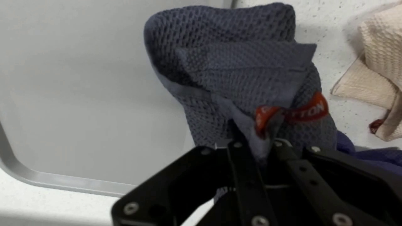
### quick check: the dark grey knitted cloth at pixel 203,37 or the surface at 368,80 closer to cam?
The dark grey knitted cloth at pixel 203,37.

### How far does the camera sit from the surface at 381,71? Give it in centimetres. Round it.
25 centimeters.

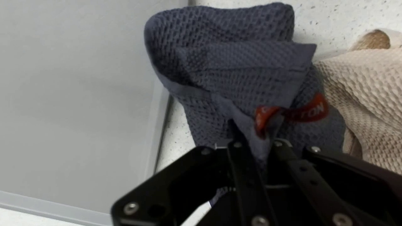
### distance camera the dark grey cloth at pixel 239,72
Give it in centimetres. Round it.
14 centimeters.

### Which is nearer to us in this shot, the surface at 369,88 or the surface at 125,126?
The surface at 369,88.

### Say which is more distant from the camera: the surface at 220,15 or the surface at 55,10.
The surface at 55,10.

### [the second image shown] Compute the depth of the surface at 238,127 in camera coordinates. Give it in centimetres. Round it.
14 centimeters.

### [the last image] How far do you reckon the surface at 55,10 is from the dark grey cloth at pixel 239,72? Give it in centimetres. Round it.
20 centimeters.

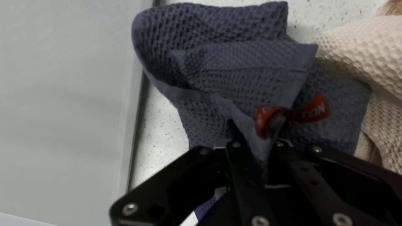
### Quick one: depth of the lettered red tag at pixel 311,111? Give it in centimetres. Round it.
14 centimeters.

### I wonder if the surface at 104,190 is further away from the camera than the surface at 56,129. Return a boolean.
True

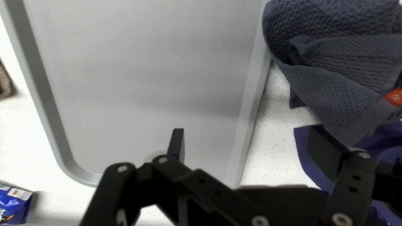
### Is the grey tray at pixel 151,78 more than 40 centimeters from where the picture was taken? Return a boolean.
False

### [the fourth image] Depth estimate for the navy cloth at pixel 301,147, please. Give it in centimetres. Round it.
34 centimeters.

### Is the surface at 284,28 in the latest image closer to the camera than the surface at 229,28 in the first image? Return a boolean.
False

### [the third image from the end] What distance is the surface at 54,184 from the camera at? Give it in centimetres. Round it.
35 centimeters.

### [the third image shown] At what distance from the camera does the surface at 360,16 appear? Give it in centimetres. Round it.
17 centimeters.

